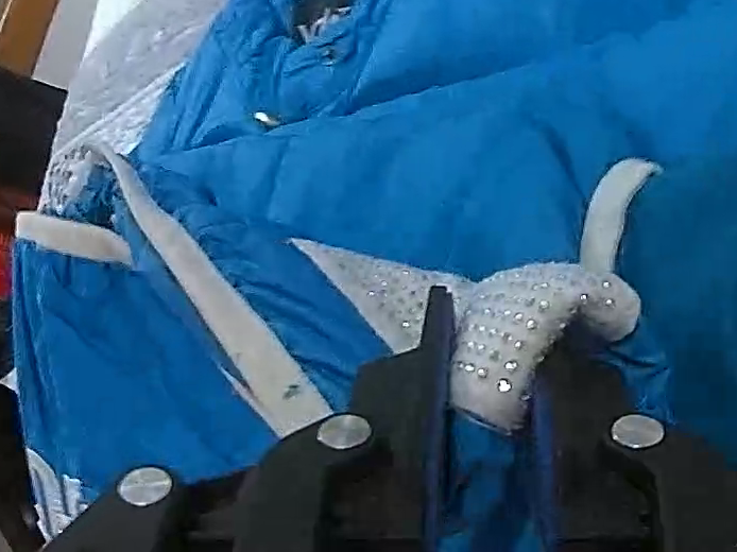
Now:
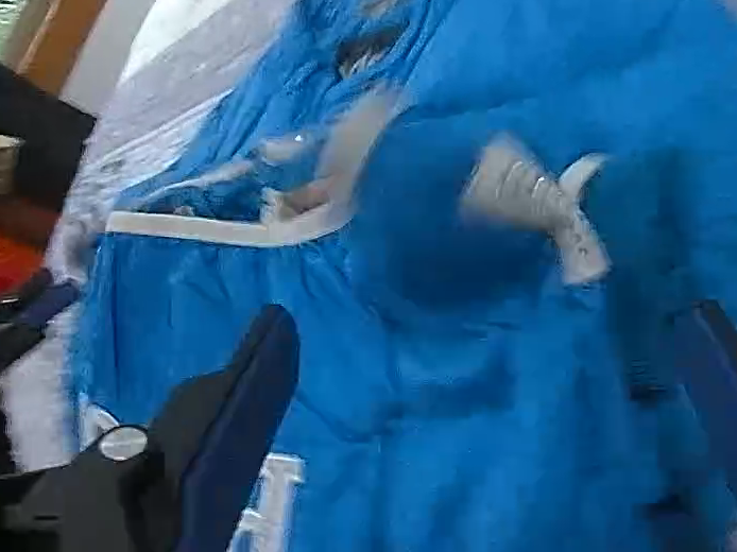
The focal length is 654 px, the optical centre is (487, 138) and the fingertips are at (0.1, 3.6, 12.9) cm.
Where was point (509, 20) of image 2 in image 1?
out of view
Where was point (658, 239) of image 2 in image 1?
out of view
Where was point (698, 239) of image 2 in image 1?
out of view
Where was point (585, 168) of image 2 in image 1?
[628, 179]
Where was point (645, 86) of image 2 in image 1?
[698, 45]
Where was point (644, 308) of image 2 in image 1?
[732, 385]
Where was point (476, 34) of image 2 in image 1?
out of view
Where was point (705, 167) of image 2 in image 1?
out of view
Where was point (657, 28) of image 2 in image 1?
out of view
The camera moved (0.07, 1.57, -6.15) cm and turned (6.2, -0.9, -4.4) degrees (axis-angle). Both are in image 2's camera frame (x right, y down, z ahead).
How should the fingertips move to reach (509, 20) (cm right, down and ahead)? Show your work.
Match in image 1: out of view, so can't triangulate
Estimated depth ≈ 29.2 cm
Right of the camera = (x − centre x) × depth / focal length = (509 − 487) × 29.2 / 654 = 1.0 cm
Down from the camera = (y − centre y) × depth / focal length = (20 − 138) × 29.2 / 654 = -5.3 cm
Offset = (right, down, depth) − fingertips = (1.0, -5.3, 29.2) − (0.1, 3.6, 12.9) = (0.9, -8.9, 16.3) cm
Between the fingers? no
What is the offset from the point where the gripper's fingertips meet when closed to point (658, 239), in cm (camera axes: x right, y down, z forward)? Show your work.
Match in image 1: out of view, so can't triangulate
Estimated depth ≈ 17.9 cm
Right of the camera ≈ 4.9 cm
Down from the camera ≈ 2.9 cm
Offset = (right, down, depth) − fingertips = (4.9, 2.9, 17.9) − (0.1, 3.6, 12.9) = (4.8, -0.7, 5.0) cm
Between the fingers? no
